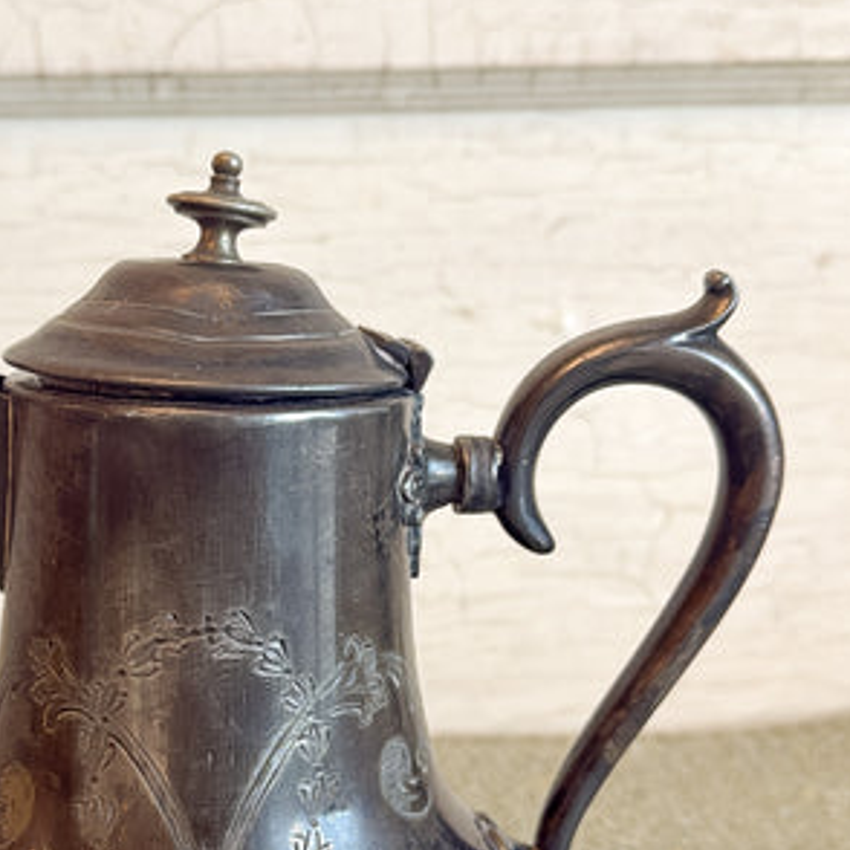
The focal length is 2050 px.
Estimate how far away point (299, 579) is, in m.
0.43
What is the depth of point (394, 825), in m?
0.44
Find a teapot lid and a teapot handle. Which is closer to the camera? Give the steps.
Teapot lid: pixel (212, 322), depth: about 41.8 cm
Teapot handle: pixel (709, 568), depth: about 46.6 cm
Comparison: 41.8 < 46.6
Closer to the camera: teapot lid
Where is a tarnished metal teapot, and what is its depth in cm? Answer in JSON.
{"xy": [241, 709], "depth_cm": 42.3}
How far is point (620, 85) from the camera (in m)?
0.68
